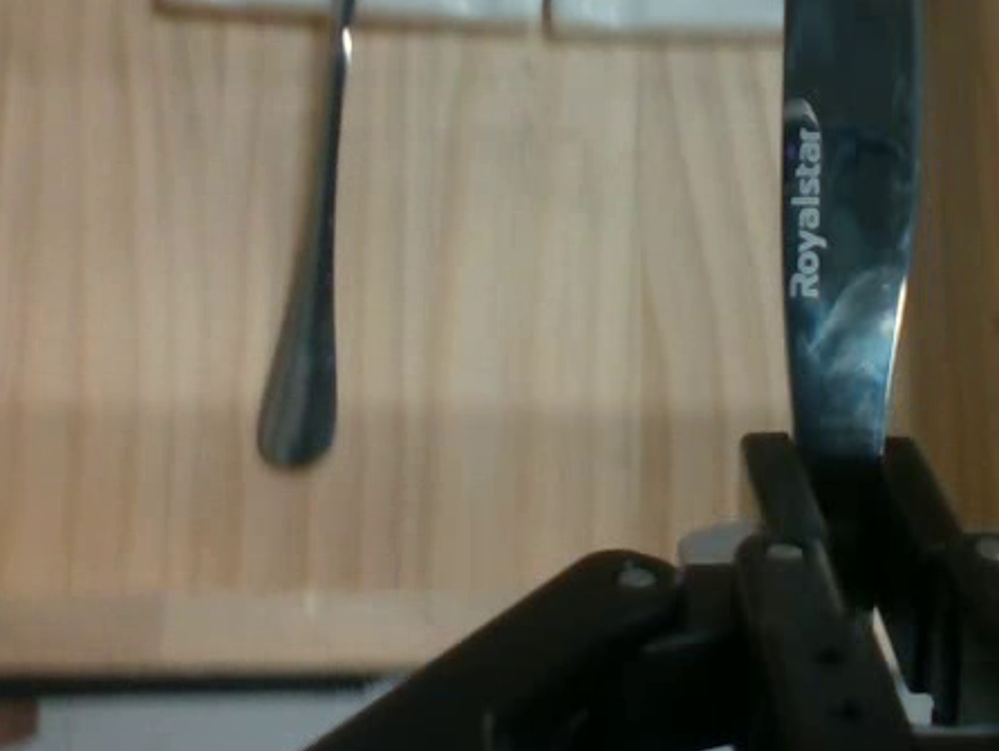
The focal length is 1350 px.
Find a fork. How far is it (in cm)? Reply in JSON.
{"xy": [334, 90], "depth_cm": 41.0}
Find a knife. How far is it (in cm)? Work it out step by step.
Location: (850, 133)
Edges: (785, 97), (919, 97)
Size in pixels = 919 - 785 = 134 px
True size ≈ 1.7 cm
Depth = focal length * true size / size in pixels = 1350 * 1.7 / 134 = 17.1 cm
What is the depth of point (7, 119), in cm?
40.9
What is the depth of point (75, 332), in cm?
39.7
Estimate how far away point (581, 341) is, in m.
0.405
